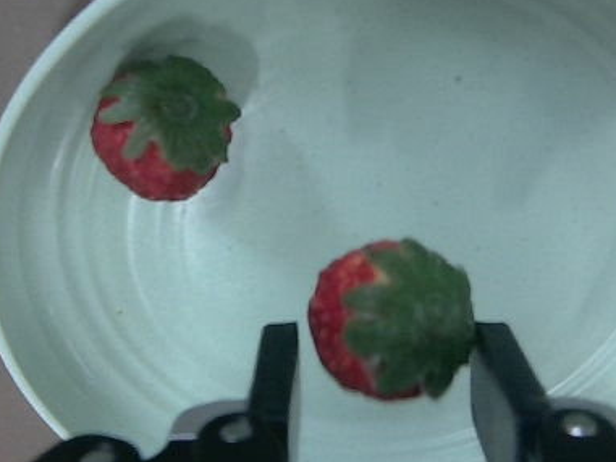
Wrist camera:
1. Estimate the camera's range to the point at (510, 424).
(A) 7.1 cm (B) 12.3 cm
(B) 12.3 cm
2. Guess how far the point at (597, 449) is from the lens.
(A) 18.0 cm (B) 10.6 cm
(B) 10.6 cm
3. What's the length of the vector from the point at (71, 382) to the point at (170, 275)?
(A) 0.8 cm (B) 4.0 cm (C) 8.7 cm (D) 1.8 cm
(B) 4.0 cm
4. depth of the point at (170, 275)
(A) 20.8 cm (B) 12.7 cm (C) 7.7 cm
(A) 20.8 cm
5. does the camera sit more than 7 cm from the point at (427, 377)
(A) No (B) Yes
(B) Yes
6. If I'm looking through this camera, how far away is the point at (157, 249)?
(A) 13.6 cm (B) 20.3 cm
(B) 20.3 cm
